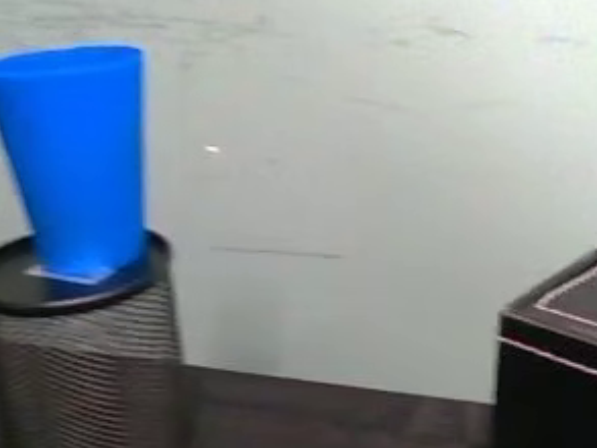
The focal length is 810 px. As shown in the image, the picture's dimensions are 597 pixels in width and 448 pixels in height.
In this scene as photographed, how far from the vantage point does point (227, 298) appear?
2.367 feet

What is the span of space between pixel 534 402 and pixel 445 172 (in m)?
0.355

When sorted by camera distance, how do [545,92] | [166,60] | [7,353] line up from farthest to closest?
1. [166,60]
2. [545,92]
3. [7,353]

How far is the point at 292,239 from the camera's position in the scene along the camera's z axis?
67.8cm

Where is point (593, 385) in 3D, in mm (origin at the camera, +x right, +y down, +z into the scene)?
(94, 52, 255)

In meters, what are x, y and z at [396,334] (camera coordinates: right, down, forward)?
(0.083, 0.095, 0.679)

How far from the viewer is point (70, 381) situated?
11.63 inches

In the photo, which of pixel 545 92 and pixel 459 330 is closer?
pixel 545 92

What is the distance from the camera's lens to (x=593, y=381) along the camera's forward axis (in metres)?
0.255

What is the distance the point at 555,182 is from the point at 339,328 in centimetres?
21.9

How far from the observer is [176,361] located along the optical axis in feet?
1.082

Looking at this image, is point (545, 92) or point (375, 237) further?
point (375, 237)

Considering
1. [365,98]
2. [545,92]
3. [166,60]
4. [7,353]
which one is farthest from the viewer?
[166,60]

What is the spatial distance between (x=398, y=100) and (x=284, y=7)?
10.9cm

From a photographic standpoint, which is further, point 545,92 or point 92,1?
point 92,1

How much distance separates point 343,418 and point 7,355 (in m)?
0.157

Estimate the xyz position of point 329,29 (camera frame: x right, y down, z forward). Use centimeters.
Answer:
(2.2, -14.2, 60.4)

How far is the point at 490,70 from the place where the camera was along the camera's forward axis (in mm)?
577

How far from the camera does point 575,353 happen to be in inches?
10.07

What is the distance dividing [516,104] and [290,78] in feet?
0.554

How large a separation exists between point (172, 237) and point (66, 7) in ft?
0.693

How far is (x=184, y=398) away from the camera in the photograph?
1.128ft

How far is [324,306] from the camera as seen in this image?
0.692 m
